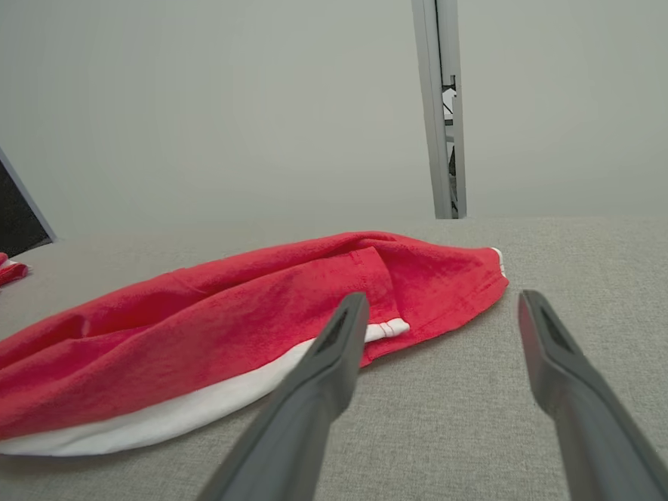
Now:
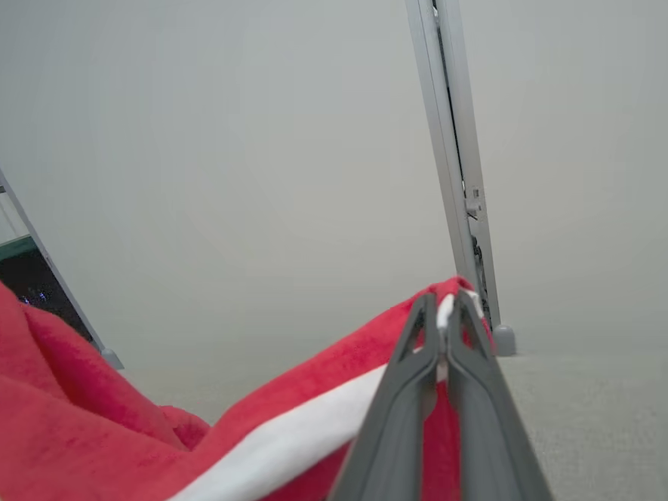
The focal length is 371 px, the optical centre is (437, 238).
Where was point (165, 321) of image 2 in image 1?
[133, 223]
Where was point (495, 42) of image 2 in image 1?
out of view
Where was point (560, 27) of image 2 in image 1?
out of view
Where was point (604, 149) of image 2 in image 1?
[572, 51]
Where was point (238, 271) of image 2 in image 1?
[212, 168]
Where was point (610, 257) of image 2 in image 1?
[569, 157]
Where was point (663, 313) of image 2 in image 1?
[610, 210]
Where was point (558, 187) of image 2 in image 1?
[528, 87]
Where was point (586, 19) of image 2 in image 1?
out of view
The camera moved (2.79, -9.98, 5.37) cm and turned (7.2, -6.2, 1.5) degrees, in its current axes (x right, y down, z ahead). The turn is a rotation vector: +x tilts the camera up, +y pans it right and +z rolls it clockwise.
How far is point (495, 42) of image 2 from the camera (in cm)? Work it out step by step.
In image 1: out of view, so can't triangulate
Depth ≈ 51.8 cm
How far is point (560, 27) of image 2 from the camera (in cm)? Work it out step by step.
In image 1: out of view, so can't triangulate
Depth ≈ 49.1 cm
